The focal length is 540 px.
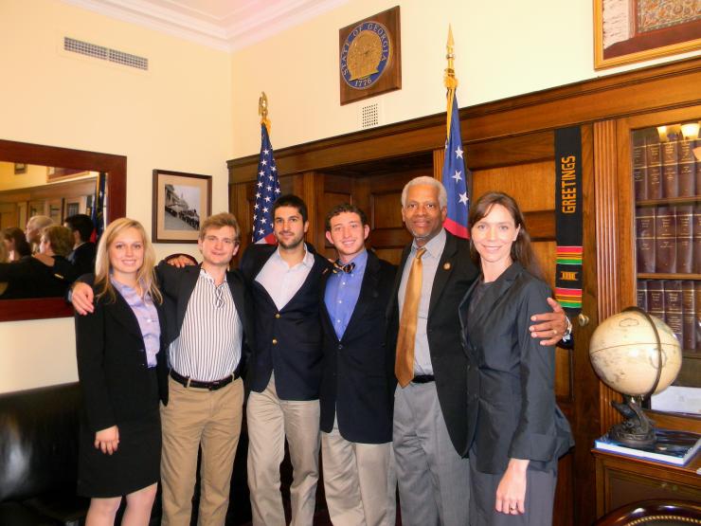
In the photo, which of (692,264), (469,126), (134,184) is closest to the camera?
(692,264)

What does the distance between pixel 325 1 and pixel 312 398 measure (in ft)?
8.76

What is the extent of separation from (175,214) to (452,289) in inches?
104

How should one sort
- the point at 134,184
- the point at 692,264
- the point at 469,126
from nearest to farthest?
the point at 692,264 < the point at 469,126 < the point at 134,184

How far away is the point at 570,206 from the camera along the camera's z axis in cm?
252

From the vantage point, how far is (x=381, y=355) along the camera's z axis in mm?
2414

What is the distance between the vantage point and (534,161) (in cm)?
270

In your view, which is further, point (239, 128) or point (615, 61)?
point (239, 128)

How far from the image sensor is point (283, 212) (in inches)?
103

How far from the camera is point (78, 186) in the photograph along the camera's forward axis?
11.6 feet

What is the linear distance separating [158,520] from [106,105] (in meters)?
2.70

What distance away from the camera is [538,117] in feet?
8.66

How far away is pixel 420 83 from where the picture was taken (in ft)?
10.5

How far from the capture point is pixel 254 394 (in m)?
2.61

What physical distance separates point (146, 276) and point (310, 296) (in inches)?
29.3

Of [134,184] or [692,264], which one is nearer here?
[692,264]

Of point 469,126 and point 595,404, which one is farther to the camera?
point 469,126

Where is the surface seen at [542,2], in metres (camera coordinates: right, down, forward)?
(0.95, -1.29, 2.67)

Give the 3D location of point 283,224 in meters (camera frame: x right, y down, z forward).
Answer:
(-0.33, -0.19, 2.62)

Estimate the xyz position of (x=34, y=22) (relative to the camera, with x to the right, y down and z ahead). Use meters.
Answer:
(-1.99, -1.52, 3.39)

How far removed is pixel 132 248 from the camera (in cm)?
227

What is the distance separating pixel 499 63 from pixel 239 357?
6.65 feet

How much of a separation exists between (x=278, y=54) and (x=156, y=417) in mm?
2875
